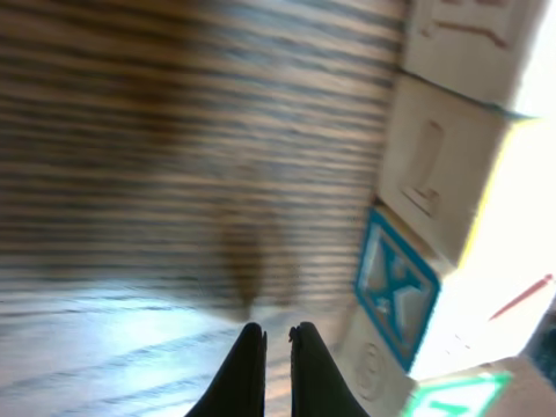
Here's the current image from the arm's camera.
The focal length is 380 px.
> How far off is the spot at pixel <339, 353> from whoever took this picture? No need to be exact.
About 0.12 m.
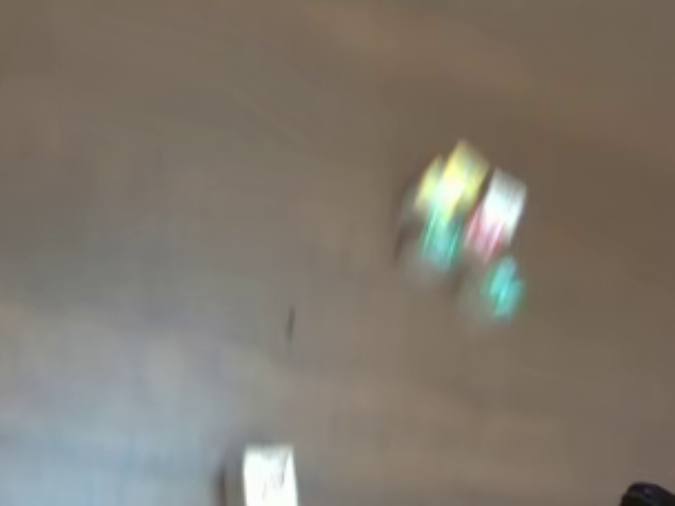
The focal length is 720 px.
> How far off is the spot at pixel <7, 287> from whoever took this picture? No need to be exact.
About 0.39 m.
